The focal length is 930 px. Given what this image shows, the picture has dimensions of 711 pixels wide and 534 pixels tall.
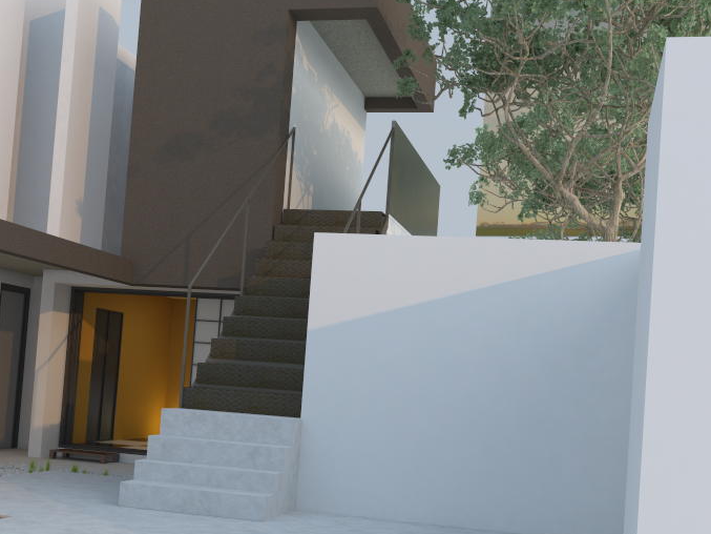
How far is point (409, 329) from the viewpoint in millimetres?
7291

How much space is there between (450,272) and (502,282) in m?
0.42

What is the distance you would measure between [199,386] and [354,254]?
188 cm

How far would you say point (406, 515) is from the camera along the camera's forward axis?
7.08m

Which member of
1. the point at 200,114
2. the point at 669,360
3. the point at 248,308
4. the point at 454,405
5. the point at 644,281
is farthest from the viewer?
the point at 200,114

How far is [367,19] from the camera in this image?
10.4 meters

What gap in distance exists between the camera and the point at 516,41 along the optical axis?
10.0 meters

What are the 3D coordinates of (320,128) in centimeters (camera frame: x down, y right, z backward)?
(-168, -42, -1159)

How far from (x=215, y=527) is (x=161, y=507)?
30.1 inches

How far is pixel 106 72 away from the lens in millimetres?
11957

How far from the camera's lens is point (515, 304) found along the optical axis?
7116mm

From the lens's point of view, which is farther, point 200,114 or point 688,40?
point 200,114

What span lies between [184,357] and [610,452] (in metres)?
3.59

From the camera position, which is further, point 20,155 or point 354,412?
point 20,155

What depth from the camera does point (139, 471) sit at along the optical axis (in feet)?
23.3

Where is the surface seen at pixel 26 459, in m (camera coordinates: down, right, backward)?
(2.16, -3.68, -10.29)

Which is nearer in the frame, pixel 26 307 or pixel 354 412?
pixel 354 412

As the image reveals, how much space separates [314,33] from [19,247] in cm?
461

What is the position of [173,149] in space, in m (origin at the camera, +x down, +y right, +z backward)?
(-1.28, -2.00, -10.39)

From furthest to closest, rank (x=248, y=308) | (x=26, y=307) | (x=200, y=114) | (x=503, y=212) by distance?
(x=503, y=212) → (x=26, y=307) → (x=200, y=114) → (x=248, y=308)

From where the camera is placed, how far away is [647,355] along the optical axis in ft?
9.83

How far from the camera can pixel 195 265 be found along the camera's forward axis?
33.3ft

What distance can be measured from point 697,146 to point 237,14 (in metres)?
8.10
